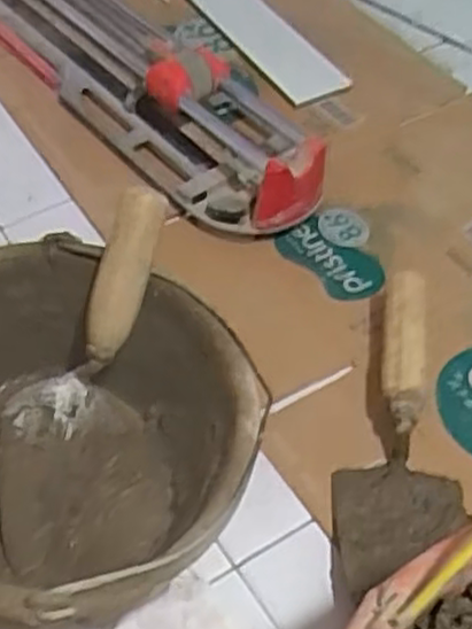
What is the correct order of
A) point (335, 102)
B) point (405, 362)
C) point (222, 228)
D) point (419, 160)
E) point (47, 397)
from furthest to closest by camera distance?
point (335, 102)
point (419, 160)
point (222, 228)
point (405, 362)
point (47, 397)

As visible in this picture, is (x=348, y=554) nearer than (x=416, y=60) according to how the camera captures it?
Yes

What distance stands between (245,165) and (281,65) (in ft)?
0.837

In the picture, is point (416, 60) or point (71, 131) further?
point (416, 60)

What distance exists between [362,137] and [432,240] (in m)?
0.151

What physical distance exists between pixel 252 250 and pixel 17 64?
0.400 meters

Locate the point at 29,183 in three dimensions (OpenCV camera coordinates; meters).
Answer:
(-0.214, -0.136, 0.825)

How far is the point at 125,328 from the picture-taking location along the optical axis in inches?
20.66

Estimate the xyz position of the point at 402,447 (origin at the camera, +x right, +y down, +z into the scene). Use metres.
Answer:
(0.123, 0.099, 0.628)

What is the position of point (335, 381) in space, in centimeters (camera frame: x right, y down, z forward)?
(8.1, 5.5, 68.7)

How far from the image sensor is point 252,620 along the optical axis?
553 millimetres

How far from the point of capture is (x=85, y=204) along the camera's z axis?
0.782m

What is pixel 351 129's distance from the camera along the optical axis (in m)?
0.882

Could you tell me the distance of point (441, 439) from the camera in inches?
24.95

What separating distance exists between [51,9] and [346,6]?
0.379 m

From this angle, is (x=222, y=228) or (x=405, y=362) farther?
(x=222, y=228)

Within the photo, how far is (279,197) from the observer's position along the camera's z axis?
2.452 feet

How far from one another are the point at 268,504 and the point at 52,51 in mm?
607

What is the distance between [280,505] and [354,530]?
5.5 cm

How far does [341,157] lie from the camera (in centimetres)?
84.4

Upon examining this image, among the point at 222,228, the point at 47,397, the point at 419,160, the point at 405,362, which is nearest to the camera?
the point at 47,397

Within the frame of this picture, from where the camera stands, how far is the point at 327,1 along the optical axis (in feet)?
3.488

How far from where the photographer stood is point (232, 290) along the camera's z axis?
744mm
